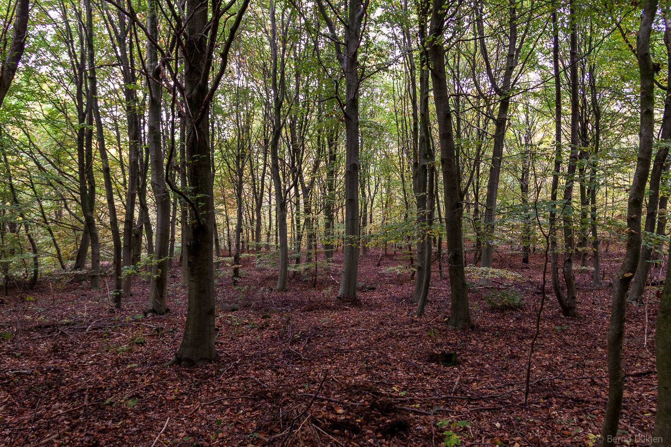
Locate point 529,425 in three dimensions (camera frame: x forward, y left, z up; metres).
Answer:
(2.87, -1.90, -1.98)

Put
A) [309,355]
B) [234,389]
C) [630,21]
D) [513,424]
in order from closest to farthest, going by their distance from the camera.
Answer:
[513,424] → [234,389] → [309,355] → [630,21]

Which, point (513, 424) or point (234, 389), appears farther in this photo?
point (234, 389)

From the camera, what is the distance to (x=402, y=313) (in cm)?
727

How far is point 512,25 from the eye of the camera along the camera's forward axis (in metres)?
7.29

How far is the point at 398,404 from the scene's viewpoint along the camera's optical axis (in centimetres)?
330

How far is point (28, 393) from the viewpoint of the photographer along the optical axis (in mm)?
3428

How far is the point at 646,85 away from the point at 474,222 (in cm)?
329

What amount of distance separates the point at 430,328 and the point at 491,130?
43.6 feet

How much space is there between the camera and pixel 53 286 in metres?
11.9

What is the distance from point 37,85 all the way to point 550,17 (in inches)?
586

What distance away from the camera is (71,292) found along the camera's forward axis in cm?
1150

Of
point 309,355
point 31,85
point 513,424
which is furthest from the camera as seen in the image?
point 31,85

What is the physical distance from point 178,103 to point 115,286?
686 centimetres

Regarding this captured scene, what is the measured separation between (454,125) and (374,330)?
12469 millimetres

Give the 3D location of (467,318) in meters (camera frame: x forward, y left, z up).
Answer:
(5.69, -2.56, -1.84)

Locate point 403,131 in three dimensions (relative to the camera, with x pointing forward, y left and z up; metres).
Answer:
(12.91, -3.01, 4.05)

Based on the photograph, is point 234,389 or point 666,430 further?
point 234,389

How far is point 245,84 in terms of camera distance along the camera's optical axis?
43.0ft

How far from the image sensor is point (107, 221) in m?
20.2

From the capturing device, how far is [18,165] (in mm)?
11305

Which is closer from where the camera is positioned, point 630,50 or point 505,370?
point 505,370

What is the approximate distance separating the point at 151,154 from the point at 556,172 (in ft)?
27.0
